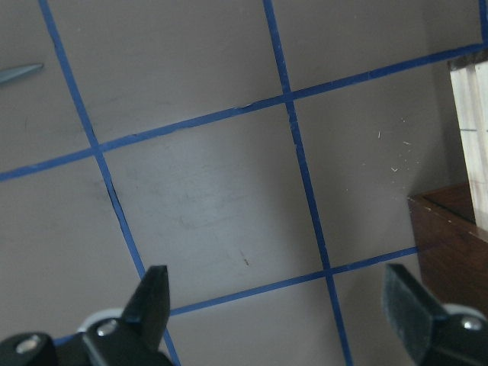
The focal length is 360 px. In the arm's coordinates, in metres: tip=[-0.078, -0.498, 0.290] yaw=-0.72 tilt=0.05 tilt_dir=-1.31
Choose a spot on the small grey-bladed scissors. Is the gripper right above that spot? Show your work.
Small grey-bladed scissors: pixel (9, 74)
Where the gripper would land: (254, 159)
Offset right in the image ≈ -0.275 m
Offset up in the image ≈ 0.106 m
Image right, in the arm's axes = (cos(yaw), sin(yaw)) = (cos(-0.72), sin(-0.72)) = (0.752, -0.659)
Image up, in the arm's axes = (-sin(yaw), cos(yaw)) = (0.659, 0.752)
Move = offset right * image right + offset up * image up = -0.275 * (0.752, -0.659) + 0.106 * (0.659, 0.752) = (-0.137, 0.261) m
Target = tip + move = (-0.078, -0.498) + (-0.137, 0.261) = (-0.215, -0.237) m
Length of the move = sqrt((-0.137)^2 + 0.261^2) = 0.295 m
Lined up (within 0.02 m)? 0.295 >= 0.02, so no
